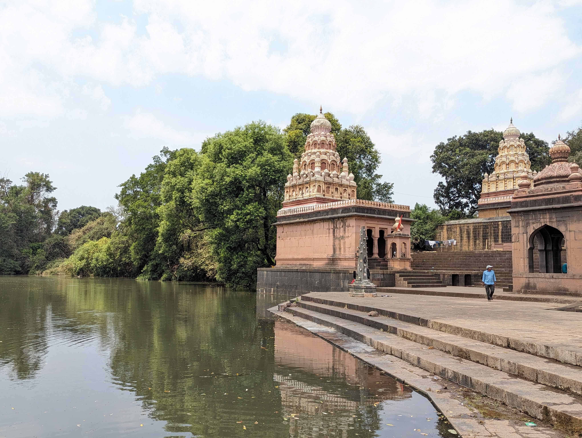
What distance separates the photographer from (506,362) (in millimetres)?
6035

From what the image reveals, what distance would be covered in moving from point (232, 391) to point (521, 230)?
11.2 m

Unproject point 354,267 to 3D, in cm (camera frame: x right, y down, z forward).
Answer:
(293, 224, 2283)

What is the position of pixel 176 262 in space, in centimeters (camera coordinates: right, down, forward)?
(-993, 376, 4278)

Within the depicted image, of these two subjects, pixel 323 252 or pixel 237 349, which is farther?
pixel 323 252

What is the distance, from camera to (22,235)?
6128 centimetres

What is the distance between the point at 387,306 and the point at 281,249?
1646 cm

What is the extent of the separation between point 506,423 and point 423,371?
2.32 m

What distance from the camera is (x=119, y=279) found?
148 feet

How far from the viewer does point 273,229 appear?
32.3m

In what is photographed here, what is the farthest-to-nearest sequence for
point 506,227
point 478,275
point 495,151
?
point 495,151 → point 506,227 → point 478,275

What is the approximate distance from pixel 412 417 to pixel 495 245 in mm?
26558

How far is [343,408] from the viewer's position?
543cm

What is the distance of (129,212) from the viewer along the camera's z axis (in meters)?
46.8

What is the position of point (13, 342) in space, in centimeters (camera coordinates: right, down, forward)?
(-567, 253, 1009)

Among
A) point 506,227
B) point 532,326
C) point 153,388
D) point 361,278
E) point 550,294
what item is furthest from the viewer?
point 506,227

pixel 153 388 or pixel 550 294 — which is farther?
pixel 550 294

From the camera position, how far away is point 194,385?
6.57 m

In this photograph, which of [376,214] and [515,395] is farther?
[376,214]

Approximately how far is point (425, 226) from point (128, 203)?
87.0 ft

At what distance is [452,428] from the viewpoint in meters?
4.71

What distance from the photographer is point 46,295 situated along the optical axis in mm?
23500

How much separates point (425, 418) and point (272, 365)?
3.21 metres
